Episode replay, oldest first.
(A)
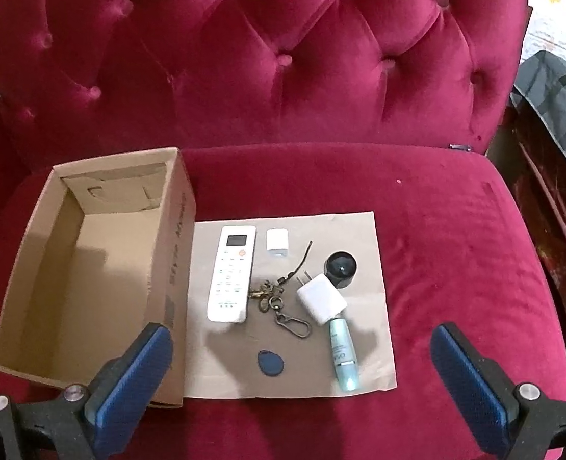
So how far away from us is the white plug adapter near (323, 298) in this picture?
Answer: 359 mm
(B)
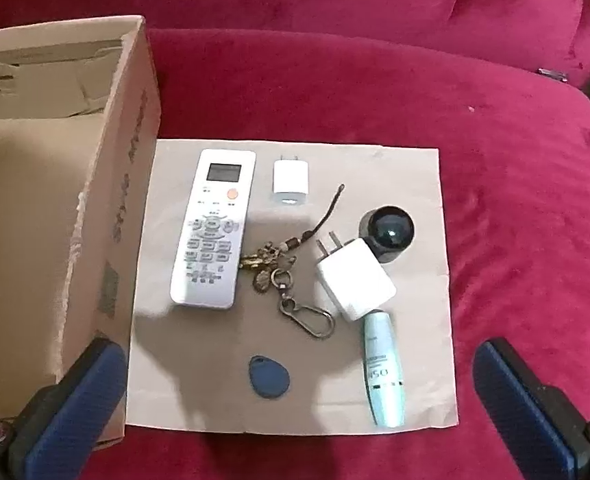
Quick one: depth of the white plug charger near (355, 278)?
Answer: 307 mm
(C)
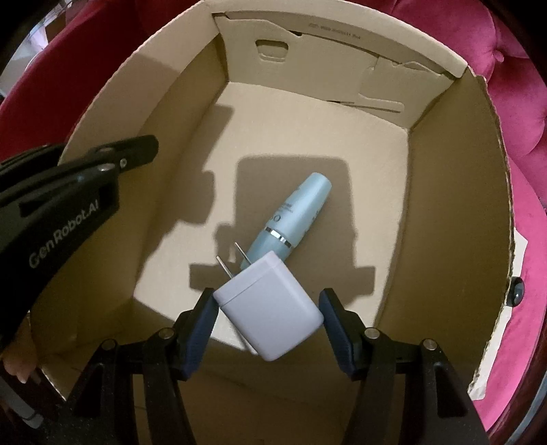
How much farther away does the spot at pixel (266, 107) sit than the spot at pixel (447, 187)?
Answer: 77 mm
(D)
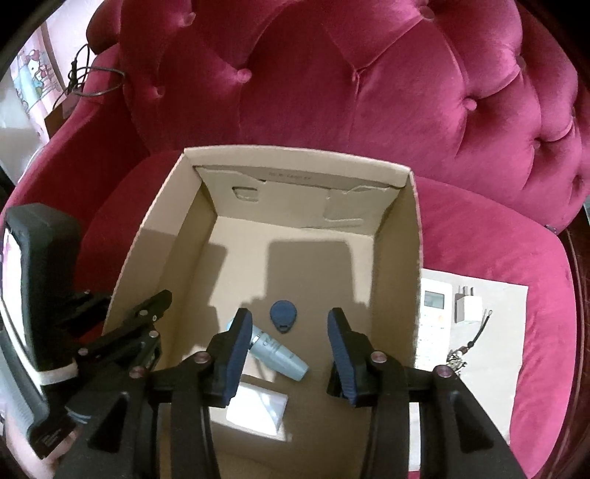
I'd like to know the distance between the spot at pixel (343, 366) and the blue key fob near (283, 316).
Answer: 149 mm
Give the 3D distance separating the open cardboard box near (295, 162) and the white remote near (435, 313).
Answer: 210 mm
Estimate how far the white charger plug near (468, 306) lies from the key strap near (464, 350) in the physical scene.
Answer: 56 mm
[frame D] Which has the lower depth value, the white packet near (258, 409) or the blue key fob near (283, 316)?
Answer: the white packet
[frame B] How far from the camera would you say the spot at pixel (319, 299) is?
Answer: 324 mm
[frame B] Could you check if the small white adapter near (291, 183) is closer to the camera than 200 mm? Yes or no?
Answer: no
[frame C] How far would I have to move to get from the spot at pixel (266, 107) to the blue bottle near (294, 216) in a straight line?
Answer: 122 mm
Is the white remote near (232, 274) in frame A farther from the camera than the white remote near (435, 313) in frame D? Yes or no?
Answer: yes
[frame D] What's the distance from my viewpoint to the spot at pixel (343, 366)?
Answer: 82 mm
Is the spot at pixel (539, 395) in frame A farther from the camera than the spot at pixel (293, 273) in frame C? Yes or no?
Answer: no
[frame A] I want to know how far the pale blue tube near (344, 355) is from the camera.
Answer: 326 mm
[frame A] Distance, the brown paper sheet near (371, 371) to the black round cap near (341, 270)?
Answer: 126 mm
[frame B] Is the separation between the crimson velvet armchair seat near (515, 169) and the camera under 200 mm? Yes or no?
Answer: no
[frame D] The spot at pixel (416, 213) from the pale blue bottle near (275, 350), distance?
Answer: 165 mm
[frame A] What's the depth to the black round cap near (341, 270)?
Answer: 366 mm
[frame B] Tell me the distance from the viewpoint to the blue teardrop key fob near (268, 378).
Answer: 291 mm
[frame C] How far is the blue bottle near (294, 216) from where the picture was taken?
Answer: 136 mm
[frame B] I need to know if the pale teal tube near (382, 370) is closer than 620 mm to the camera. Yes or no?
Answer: yes
